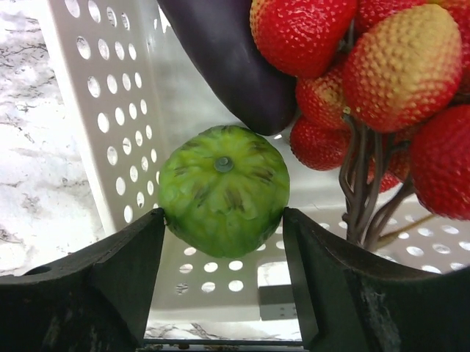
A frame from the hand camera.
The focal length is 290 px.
Please provide the camera-relative position of the green lime as an (x, y, z) triple in centimetres, using the convention x right, y down, z forward.
Answer:
(-0.6, 0.5, 13.2)
